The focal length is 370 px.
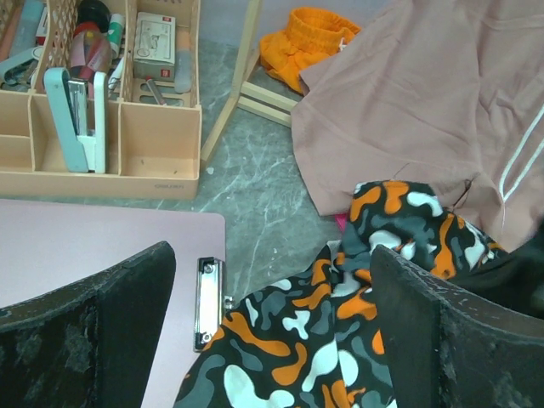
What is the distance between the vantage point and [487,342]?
61mm

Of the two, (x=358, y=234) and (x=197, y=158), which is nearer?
(x=358, y=234)

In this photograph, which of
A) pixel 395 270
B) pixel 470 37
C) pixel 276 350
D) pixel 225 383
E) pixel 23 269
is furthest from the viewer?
pixel 470 37

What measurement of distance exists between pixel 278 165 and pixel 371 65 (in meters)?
0.187

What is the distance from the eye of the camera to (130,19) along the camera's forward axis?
19.09 inches

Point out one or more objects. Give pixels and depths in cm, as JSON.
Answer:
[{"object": "pink clipboard", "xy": [37, 256], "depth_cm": 37.0}, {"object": "organiser", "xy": [156, 153], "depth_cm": 45.7}]

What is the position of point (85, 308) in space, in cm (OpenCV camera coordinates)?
(-4.2, 2.4, 8.4)

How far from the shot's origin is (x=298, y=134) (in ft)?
1.635

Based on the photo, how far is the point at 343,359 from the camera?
1.017 ft

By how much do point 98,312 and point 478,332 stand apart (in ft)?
0.273

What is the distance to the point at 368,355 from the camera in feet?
1.014

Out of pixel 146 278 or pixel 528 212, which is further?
pixel 528 212

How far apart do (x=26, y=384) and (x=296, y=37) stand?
0.583m

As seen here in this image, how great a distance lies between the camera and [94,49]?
47.3cm

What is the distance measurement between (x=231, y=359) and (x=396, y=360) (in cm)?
21.6

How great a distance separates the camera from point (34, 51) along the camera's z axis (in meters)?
0.467

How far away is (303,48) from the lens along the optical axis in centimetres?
57.0

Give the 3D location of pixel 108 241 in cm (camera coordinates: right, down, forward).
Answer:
(-17.3, 4.0, 39.4)
